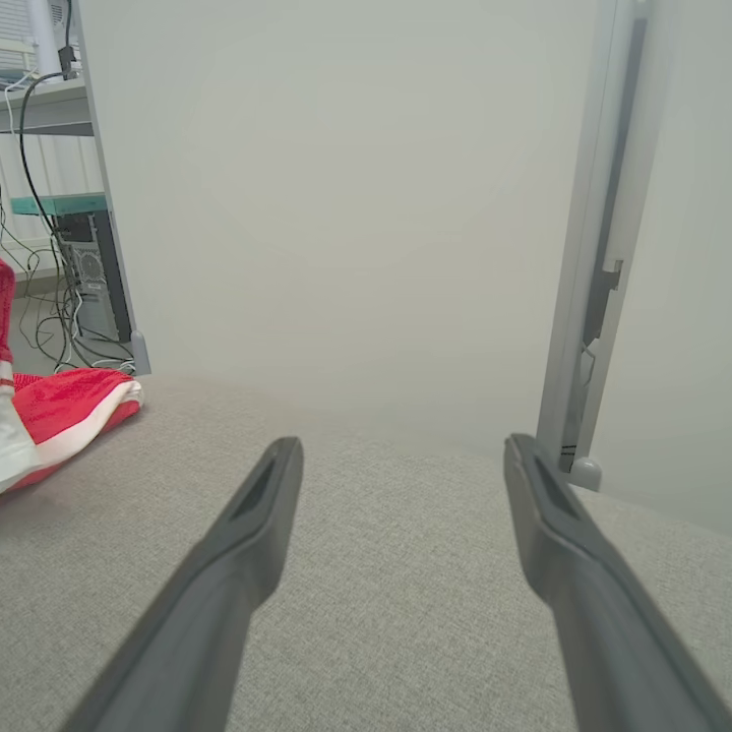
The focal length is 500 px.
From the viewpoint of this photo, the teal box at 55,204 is 150 cm away.
